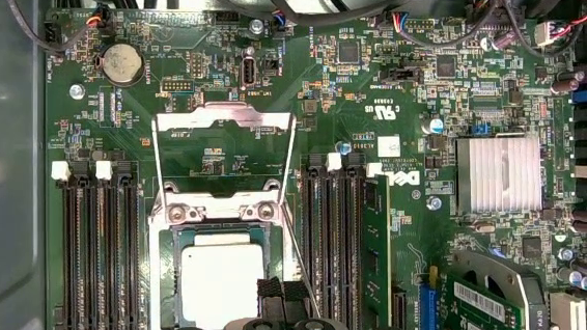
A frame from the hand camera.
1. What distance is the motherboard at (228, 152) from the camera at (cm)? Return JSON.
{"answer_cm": 22}
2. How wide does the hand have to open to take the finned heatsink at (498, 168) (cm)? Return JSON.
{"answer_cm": 5}
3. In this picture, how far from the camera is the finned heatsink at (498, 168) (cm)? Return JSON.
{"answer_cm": 22}
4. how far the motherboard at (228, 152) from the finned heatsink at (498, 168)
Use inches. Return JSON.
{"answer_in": 6}
